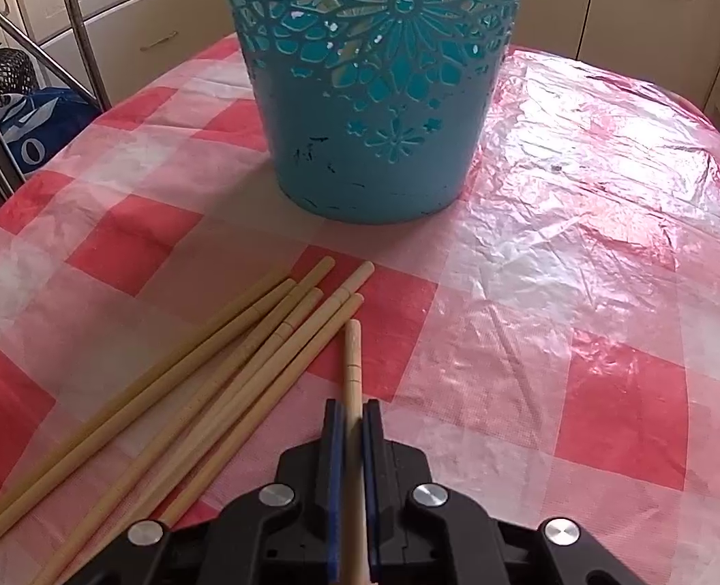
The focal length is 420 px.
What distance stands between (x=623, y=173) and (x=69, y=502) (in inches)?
12.58

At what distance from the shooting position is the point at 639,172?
218 mm

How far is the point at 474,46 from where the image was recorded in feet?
0.407

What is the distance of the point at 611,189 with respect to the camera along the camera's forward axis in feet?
0.672

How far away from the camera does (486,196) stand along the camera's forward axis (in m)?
0.199

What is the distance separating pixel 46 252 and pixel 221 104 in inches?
6.13

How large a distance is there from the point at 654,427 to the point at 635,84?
34.3cm

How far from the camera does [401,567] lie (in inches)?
2.50

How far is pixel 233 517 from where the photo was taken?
6.9cm

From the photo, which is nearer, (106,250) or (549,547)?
(549,547)

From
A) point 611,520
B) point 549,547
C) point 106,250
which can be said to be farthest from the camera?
point 106,250

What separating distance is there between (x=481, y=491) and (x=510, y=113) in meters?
0.238

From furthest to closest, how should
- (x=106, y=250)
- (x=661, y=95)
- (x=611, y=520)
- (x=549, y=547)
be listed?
(x=661, y=95) → (x=106, y=250) → (x=611, y=520) → (x=549, y=547)

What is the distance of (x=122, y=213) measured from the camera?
194 mm

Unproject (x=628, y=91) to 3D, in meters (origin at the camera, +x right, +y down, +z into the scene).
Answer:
(0.244, -0.187, 0.292)

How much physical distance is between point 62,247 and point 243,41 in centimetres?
14.0

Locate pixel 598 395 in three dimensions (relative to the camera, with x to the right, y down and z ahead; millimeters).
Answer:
(86, 36, 131)

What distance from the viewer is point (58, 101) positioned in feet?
1.685

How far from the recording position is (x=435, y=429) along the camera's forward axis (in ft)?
0.415

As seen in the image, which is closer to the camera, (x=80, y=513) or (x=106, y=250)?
(x=80, y=513)

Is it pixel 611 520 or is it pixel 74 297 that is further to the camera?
pixel 74 297

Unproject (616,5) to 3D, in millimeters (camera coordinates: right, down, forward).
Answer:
(621, -706, 694)

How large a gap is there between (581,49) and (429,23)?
107.3 cm
